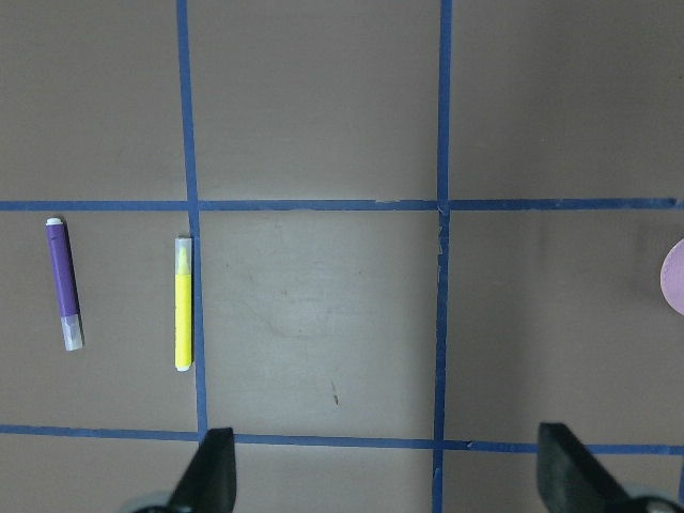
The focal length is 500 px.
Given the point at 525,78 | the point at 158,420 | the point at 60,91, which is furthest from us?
the point at 158,420

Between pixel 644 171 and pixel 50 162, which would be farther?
pixel 50 162

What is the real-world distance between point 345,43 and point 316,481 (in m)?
0.43

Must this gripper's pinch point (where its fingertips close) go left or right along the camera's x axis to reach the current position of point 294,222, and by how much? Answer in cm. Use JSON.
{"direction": "left", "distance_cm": 6.1}

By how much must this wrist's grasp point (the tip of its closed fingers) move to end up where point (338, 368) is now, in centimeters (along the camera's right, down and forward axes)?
(-1.9, 5.2, 33.5)

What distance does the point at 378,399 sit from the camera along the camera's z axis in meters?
0.50

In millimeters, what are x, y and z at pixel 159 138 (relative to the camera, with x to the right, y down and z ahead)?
(-178, -115, 476)

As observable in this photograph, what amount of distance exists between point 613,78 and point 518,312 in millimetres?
226

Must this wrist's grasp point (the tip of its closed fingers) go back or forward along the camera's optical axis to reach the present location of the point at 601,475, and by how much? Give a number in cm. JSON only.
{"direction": "back", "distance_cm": 4.6}

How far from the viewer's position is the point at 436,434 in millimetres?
497

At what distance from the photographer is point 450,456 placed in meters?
0.50

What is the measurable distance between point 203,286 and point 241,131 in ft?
0.51

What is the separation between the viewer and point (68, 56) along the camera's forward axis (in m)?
0.47

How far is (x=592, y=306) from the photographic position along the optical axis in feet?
1.54

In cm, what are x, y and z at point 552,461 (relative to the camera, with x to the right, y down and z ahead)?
(5.6, 5.5, 13.5)

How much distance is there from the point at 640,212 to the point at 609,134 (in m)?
0.08

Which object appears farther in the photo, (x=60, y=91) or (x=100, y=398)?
(x=100, y=398)

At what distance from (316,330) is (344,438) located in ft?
0.38

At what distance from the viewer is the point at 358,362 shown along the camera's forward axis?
0.49 metres

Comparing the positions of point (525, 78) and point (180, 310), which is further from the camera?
point (180, 310)

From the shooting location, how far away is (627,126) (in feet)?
1.46

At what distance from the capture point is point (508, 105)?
17.65 inches

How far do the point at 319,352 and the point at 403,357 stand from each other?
8.4cm

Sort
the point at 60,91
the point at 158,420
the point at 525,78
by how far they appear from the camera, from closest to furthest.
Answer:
the point at 525,78 < the point at 60,91 < the point at 158,420

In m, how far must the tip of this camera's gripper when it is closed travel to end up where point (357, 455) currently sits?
0.38

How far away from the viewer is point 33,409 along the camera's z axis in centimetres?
52.8

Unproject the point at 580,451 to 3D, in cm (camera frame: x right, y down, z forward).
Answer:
(6.0, 4.9, 12.6)
